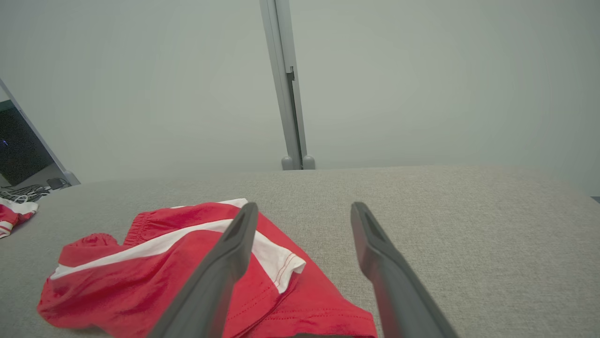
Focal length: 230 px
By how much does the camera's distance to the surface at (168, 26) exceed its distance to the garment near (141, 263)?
around 0.387 meters
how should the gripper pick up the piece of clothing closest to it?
pinch a fold and lift gently
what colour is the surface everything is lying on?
it's grey.
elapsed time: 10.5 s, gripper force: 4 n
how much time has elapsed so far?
10.5 s have elapsed.
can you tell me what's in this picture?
a crumpled red and white piece of fabric lies on a grey surface in front of two gripper fingers, with a pale wall or panel and a metal post behind and another bit of red and white cloth at the left edge.
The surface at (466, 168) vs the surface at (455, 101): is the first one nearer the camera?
yes
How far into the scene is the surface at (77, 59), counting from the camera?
around 0.675 meters
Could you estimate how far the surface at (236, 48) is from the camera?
around 0.603 meters
